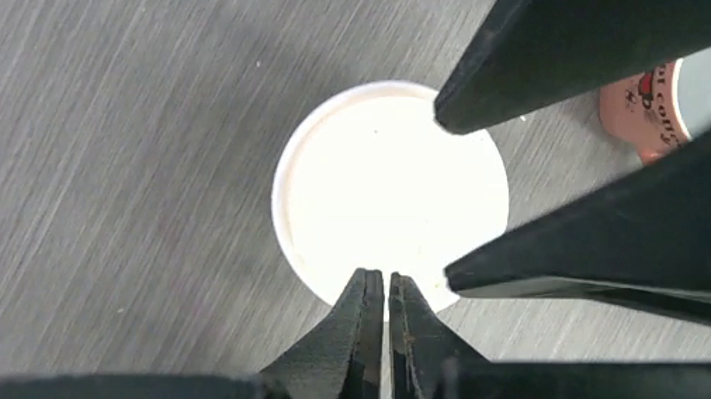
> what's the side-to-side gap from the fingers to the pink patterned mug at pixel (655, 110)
Right 126 mm.
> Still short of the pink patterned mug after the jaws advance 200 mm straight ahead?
No.
